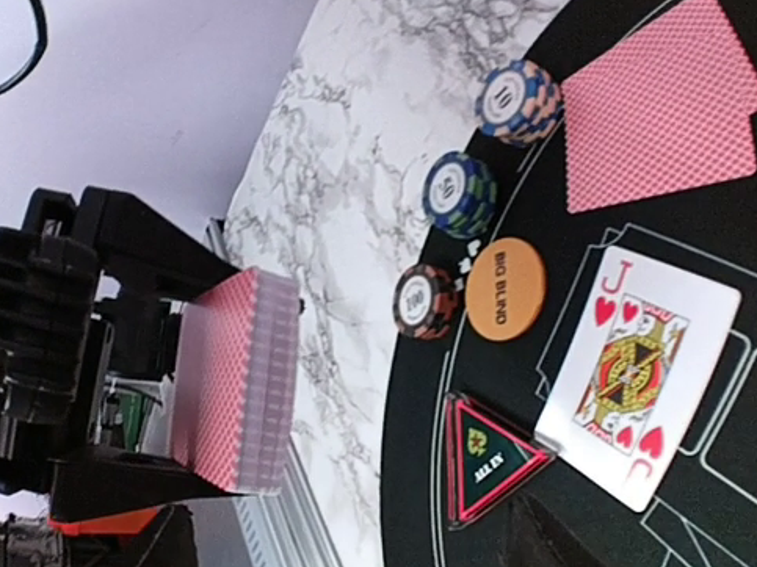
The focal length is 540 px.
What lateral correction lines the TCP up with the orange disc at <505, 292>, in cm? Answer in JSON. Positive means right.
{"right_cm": 7.5}
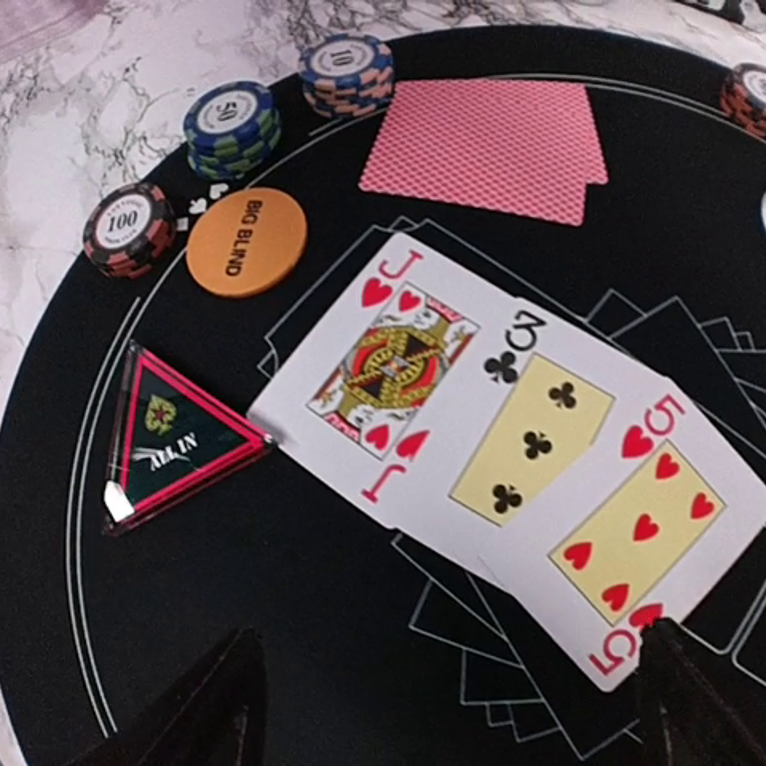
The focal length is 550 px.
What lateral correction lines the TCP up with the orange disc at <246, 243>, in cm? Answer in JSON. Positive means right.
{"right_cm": -7.6}
